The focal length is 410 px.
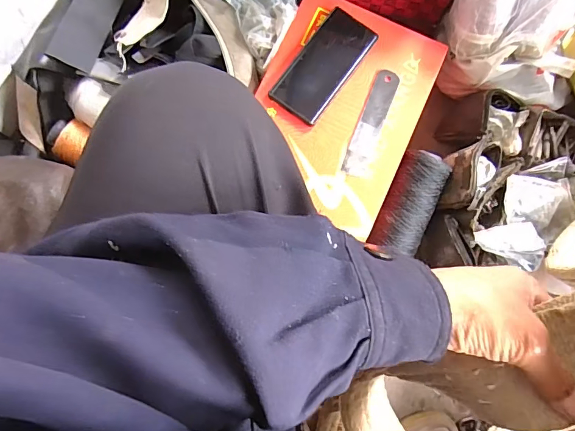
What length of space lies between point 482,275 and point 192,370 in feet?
0.620

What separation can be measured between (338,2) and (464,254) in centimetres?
38.6

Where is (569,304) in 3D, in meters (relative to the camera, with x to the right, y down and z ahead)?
(0.183, 0.058, 0.258)

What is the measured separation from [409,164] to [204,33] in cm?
31.8

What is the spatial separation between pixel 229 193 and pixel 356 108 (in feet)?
1.129

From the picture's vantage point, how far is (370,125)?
545 mm

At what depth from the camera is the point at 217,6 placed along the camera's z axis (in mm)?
554

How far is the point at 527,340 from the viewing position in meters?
0.228

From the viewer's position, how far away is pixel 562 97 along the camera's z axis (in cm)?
58.3

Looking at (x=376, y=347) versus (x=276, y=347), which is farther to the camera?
(x=376, y=347)

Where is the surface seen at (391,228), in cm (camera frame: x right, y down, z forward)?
(14.5, 1.8, 56.6)

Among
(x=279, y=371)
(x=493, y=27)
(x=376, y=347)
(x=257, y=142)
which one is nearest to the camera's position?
(x=279, y=371)

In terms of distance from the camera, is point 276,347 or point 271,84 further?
point 271,84

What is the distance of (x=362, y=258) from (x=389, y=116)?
0.357 metres

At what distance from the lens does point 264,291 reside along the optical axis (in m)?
0.188

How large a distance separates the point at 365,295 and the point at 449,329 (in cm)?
5.5

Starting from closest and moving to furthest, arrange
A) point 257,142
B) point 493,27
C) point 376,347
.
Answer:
point 376,347
point 257,142
point 493,27

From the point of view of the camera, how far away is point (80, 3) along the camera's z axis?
20.51 inches

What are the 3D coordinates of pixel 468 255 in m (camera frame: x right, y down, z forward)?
(0.252, 0.057, 0.562)

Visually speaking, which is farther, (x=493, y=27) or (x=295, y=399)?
(x=493, y=27)

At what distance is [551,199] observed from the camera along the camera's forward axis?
54.3 cm

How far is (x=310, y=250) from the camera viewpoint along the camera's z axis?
217 millimetres

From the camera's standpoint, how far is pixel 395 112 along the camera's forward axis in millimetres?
552
